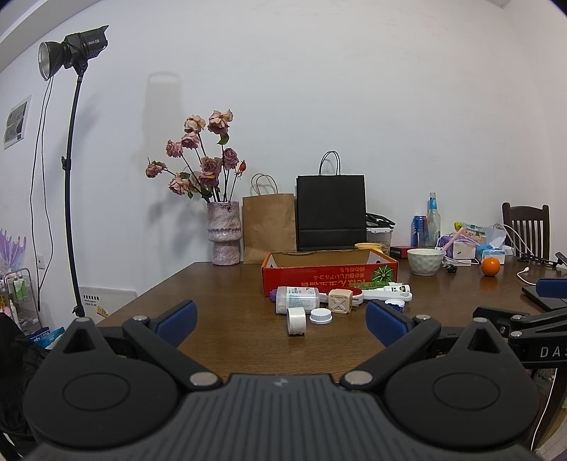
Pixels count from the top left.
**Question:** Which is at a greater distance from the camera, the spot at (x=141, y=82) or the spot at (x=264, y=332)?
**Answer:** Between the spot at (x=141, y=82) and the spot at (x=264, y=332), the more distant from the lens is the spot at (x=141, y=82).

**Question:** Depth estimate for the spot at (x=415, y=160), please. (Unit: centimeters) No need to be exact.
**Answer:** The spot at (x=415, y=160) has a depth from the camera of 104 cm.

**Question:** I'd like the distance from the camera to the spot at (x=431, y=106). (Unit: centimeters) No need to be exact.
**Answer:** Looking through the camera, the spot at (x=431, y=106) is about 100 cm away.

**Question:** Distance of the spot at (x=269, y=262) from the lens (centimeters)? No need to be exact.
**Answer:** In camera coordinates, the spot at (x=269, y=262) has a depth of 74 cm.

**Question:** Along the viewing direction, how far away is the spot at (x=344, y=156) (centimeters)? No need to be exact.
**Answer:** The camera is separated from the spot at (x=344, y=156) by 105 cm.

**Question:** what depth is the spot at (x=448, y=187) at
(Unit: centimeters) No need to be exact.
**Answer:** The depth at the spot at (x=448, y=187) is 104 cm.

**Question:** How distant is the spot at (x=415, y=160) from the spot at (x=269, y=262) (centimeters)? No need to be exact.
**Answer:** As the crow flies, the spot at (x=269, y=262) to the spot at (x=415, y=160) is 80 cm.

